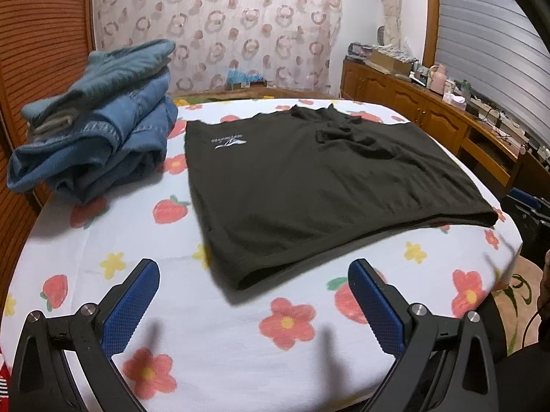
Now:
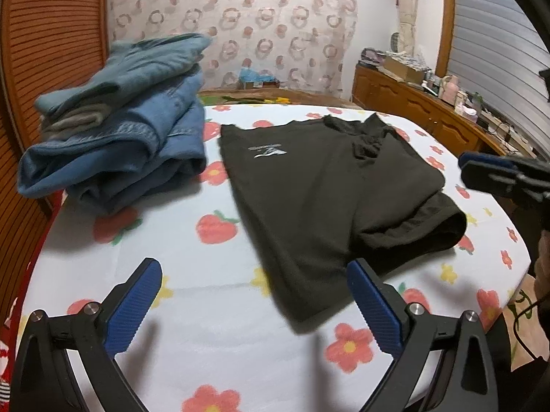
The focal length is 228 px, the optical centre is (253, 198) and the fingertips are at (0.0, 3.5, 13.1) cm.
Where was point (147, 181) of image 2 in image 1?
[114, 173]
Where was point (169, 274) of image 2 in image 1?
[124, 251]
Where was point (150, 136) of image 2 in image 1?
[111, 132]
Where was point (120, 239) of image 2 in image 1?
[90, 224]
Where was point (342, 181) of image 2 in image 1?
[296, 164]
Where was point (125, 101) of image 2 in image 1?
[92, 104]
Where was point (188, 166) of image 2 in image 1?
[149, 158]
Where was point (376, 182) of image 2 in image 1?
[335, 164]
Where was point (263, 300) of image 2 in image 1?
[202, 272]
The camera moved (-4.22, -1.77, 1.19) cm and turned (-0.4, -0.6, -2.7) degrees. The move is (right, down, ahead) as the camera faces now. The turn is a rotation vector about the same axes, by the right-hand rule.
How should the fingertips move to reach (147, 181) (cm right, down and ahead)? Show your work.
In image 1: (114, 173)
Lens distortion: too large to triangulate
Estimated depth ≈ 18.4 cm
Right of the camera ≈ -9.2 cm
Down from the camera ≈ -1.5 cm
Offset = (right, down, depth) - fingertips = (-9.2, -1.5, 18.4) - (0.0, 3.5, 13.1) = (-9.2, -5.0, 5.3) cm
Is that point where the fingertips would close? no
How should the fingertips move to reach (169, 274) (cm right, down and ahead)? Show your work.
In image 1: (124, 251)
Lens distortion: too large to triangulate
Estimated depth ≈ 14.5 cm
Right of the camera ≈ -5.8 cm
Down from the camera ≈ 5.3 cm
Offset = (right, down, depth) - fingertips = (-5.8, 5.3, 14.5) - (0.0, 3.5, 13.1) = (-5.8, 1.8, 1.4) cm
Is that point where the fingertips would close? no
